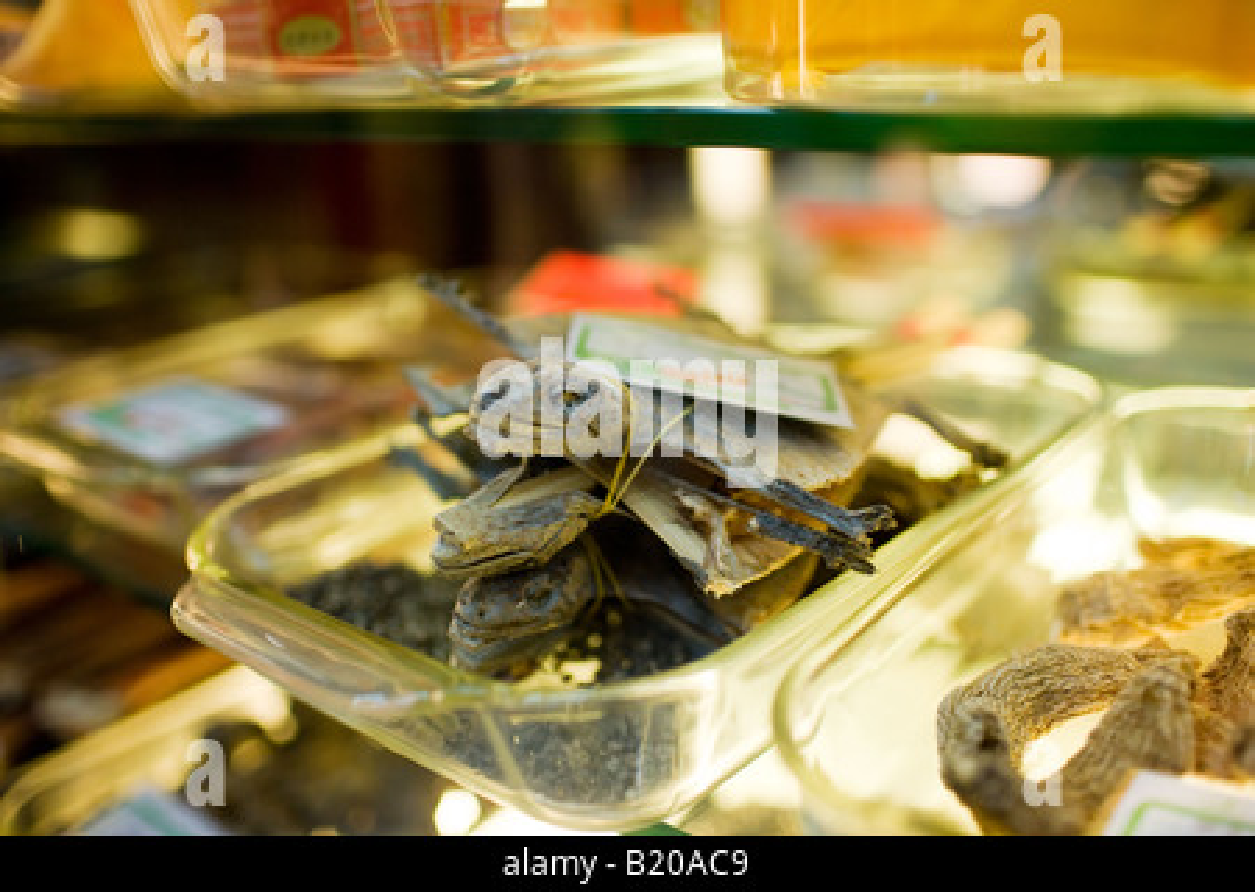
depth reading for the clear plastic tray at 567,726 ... 0.378 metres
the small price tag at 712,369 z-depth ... 0.433 metres
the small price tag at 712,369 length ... 0.070 metres
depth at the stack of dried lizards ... 0.405 metres
